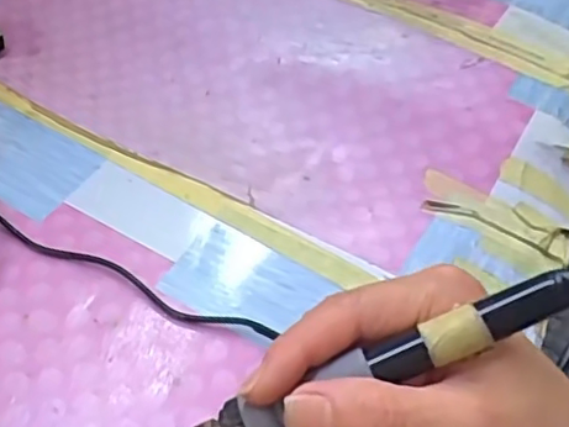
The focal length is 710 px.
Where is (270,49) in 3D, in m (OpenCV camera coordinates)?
(-0.010, -0.118, 0.505)

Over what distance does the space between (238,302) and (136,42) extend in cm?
24.1

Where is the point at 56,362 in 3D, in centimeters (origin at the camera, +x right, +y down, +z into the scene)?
(-11.2, 7.3, 34.2)

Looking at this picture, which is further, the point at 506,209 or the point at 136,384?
the point at 506,209

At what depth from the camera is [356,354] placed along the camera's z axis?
0.796 ft

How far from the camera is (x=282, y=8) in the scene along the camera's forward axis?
0.537 metres

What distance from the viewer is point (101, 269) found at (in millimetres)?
379

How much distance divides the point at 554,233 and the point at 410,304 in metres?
0.224

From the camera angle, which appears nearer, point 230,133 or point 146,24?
point 230,133

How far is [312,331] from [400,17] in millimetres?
356

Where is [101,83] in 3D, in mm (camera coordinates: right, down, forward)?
(-132, -94, 493)

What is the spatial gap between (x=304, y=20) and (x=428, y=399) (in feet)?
1.182

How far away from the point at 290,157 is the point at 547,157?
156 millimetres

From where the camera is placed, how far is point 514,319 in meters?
0.238

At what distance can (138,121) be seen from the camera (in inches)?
18.34

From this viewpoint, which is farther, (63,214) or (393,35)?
(393,35)

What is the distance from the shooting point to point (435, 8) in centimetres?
54.4

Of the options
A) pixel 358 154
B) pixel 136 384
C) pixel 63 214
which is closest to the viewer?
pixel 136 384

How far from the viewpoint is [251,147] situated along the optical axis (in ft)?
1.503

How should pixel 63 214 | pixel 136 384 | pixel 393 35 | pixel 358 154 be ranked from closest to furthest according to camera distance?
1. pixel 136 384
2. pixel 63 214
3. pixel 358 154
4. pixel 393 35

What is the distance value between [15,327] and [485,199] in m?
0.280

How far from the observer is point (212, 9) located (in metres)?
0.535

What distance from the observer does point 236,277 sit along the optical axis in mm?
386
